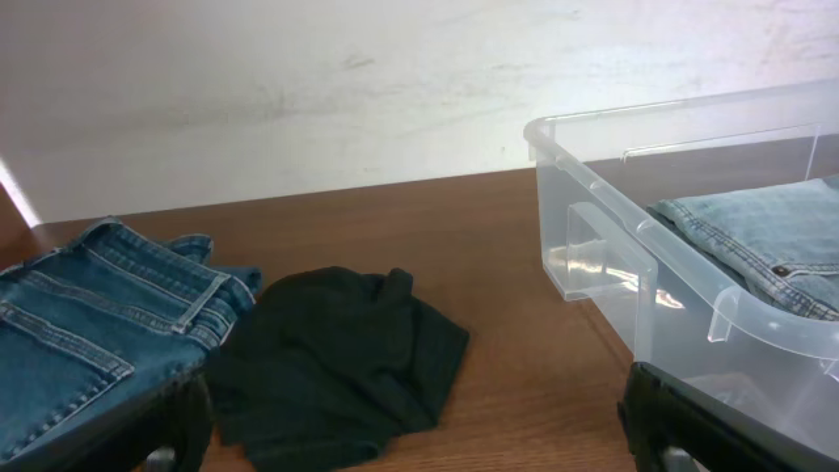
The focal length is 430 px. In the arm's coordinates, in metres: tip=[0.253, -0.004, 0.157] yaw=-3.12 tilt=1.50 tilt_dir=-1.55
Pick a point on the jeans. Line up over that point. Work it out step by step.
Jeans: at (759, 230)
Going straight down, the gripper lands: below the picture
Offset right in the picture: about 0.266 m
Offset up in the picture: about 0.232 m
Picture right, in the arm's axes = (cos(yaw), sin(yaw)) = (cos(-3.12), sin(-3.12)) = (-1.000, -0.022)
Picture up, in the arm's axes = (-sin(yaw), cos(yaw)) = (0.022, -1.000)
Move = offset right * picture right + offset up * picture up = 0.266 * (-1.000, -0.022) + 0.232 * (0.022, -1.000) = (-0.261, -0.238) m
Target = tip + move = (0.253, -0.004) + (-0.261, -0.238) = (-0.008, -0.242) m
Distance to move = sqrt((-0.261)^2 + (-0.238)^2) = 0.353 m
Already lined up (within 0.02 m)? 0.353 >= 0.02, so no
